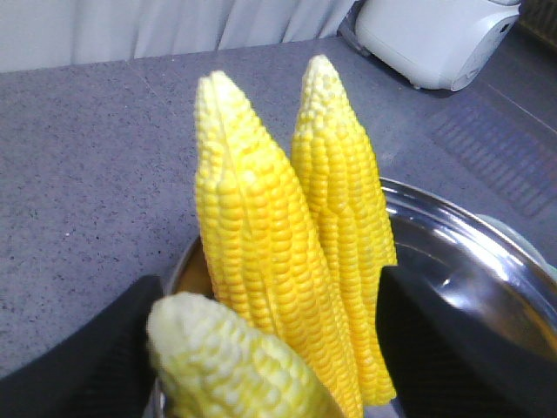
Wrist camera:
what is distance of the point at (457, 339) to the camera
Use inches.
I'd estimate 3.2 in.
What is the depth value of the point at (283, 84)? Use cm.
About 59.0 cm from the camera.
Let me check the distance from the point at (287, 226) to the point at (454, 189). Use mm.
approx 456 mm
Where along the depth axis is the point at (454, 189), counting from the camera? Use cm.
Roughly 55.2 cm from the viewpoint.
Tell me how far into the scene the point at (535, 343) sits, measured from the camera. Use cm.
Somewhere near 24.6 cm.
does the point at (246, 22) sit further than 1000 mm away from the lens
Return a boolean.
False
